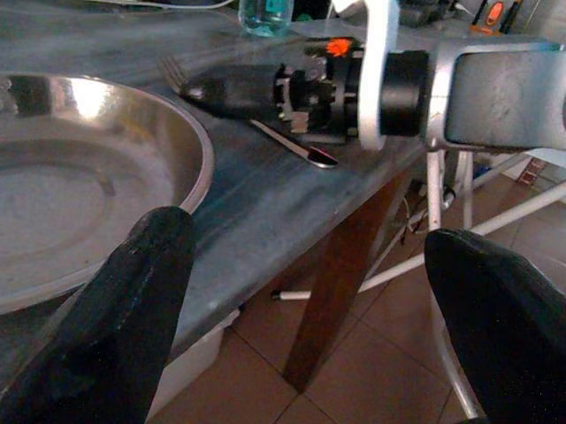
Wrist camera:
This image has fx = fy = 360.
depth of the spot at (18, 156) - 18 centimeters
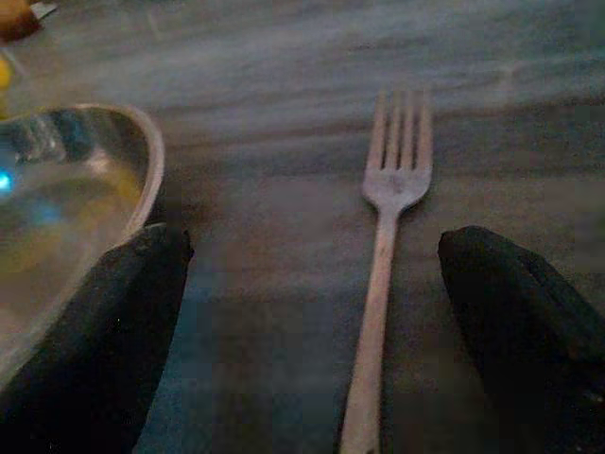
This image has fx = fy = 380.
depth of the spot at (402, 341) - 9 centimeters
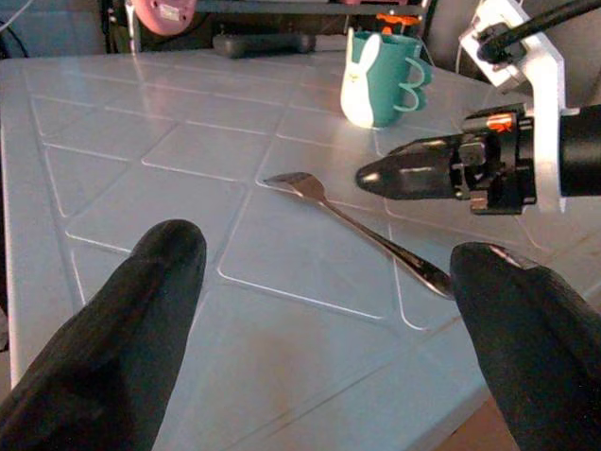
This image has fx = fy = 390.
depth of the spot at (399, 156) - 24 centimeters
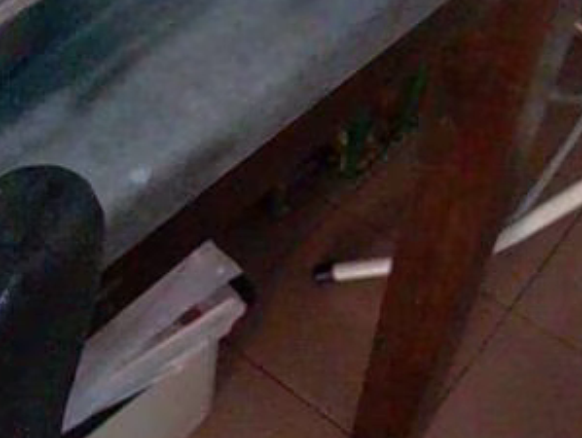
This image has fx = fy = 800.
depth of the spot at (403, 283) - 65 centimeters
